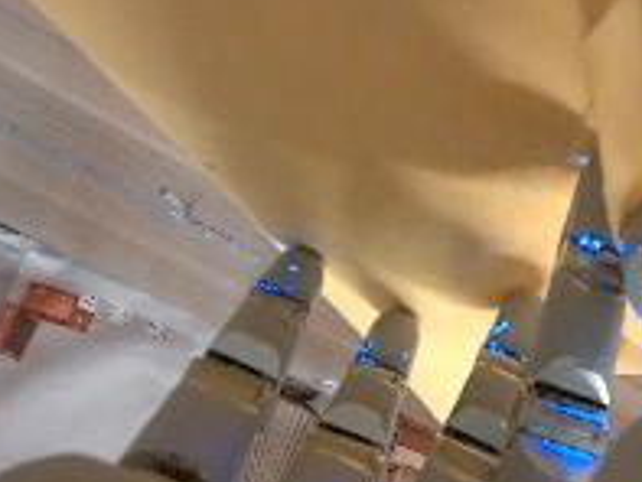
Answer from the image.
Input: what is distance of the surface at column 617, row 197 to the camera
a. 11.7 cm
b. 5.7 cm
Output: a. 11.7 cm
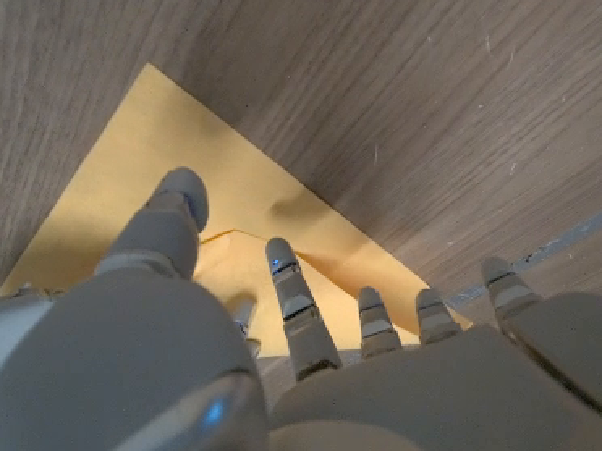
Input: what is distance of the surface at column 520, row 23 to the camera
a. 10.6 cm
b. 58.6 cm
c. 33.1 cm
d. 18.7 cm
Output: d. 18.7 cm
